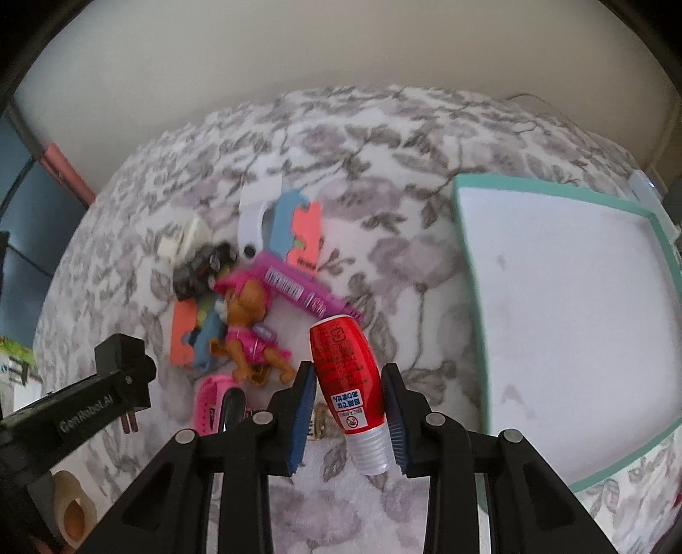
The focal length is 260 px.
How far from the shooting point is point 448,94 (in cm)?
28.6

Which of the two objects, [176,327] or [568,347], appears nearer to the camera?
[568,347]

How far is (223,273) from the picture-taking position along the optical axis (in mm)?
197

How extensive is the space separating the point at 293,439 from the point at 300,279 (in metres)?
0.108

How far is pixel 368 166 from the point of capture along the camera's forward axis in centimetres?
23.6

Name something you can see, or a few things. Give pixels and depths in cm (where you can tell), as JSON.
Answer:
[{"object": "pink watch", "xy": [212, 401]}, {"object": "red glue bottle", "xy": [348, 375], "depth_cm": 10.4}, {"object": "purple tube", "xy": [302, 290], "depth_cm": 16.2}, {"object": "black toy car", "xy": [200, 268], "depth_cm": 17.2}, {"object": "tape roll", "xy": [72, 507]}]

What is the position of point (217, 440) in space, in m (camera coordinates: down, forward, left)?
(0.044, 0.067, 0.040)

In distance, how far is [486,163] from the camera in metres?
0.214

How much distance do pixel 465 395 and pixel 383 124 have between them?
0.988ft

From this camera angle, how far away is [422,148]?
0.235m

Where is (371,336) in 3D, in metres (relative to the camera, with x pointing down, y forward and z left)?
(0.024, 0.171, -0.017)

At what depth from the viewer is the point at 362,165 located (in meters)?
0.238

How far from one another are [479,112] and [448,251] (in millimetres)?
257

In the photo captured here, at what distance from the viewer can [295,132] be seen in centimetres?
28.7

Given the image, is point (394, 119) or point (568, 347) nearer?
point (568, 347)

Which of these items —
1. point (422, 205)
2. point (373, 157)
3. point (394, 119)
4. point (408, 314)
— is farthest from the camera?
point (394, 119)

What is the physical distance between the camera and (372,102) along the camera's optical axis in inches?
11.73

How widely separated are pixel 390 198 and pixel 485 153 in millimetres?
128
